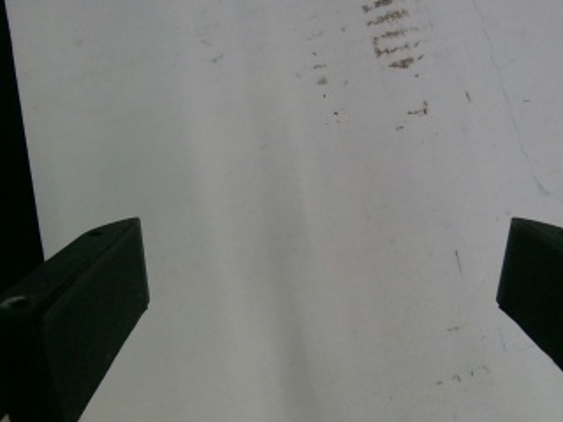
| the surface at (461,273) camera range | 9in |
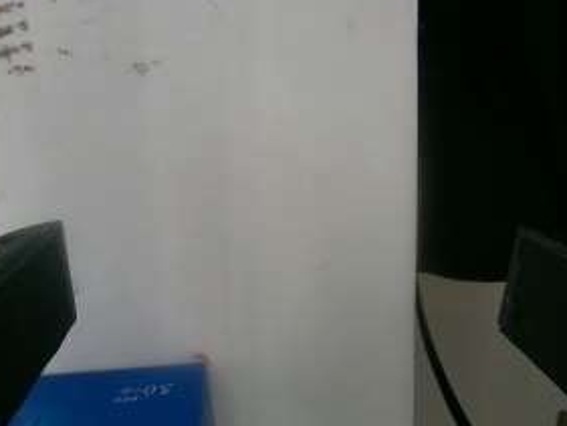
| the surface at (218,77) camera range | 10in |
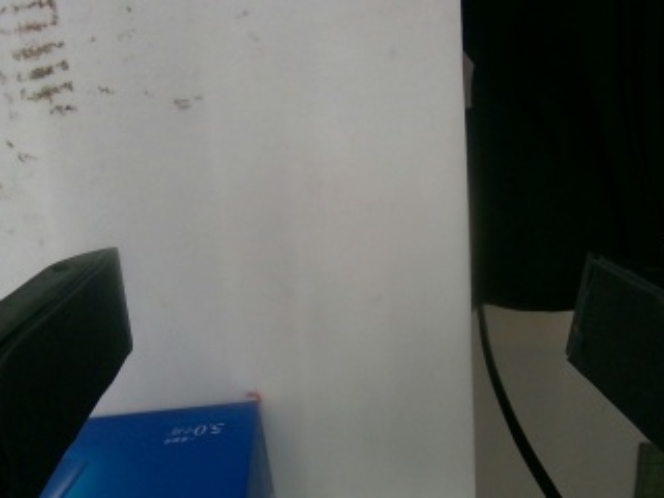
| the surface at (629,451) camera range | 43in |
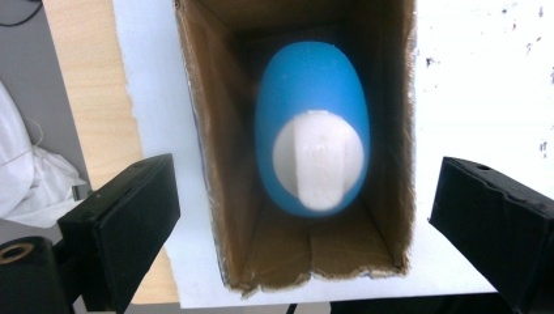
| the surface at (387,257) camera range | 6in |
